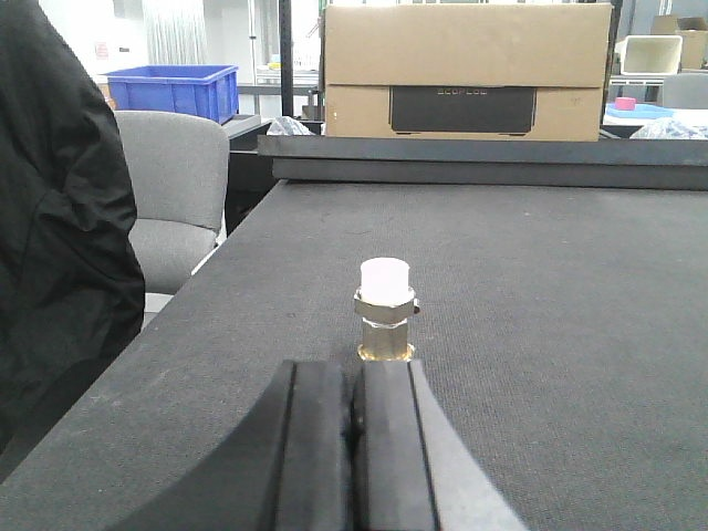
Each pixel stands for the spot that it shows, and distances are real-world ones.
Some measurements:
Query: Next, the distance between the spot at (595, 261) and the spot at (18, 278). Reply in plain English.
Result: They're about 65.4 centimetres apart.
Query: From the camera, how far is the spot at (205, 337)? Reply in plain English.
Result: 45.1 centimetres from the camera.
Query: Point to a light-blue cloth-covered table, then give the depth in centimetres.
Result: I'd need a view that shows the light-blue cloth-covered table, and this one doesn't.
